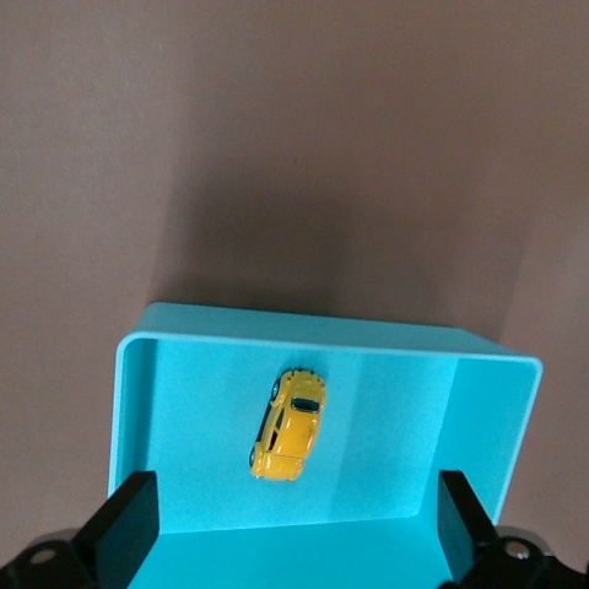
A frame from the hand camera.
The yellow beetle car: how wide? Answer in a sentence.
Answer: Edge to edge, the yellow beetle car spans 4.9 centimetres.
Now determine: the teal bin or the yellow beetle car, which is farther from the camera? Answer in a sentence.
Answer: Of the two, the teal bin and the yellow beetle car, the farther is the teal bin.
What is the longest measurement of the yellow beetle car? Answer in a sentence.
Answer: At full length, the yellow beetle car measures close to 10.3 centimetres.
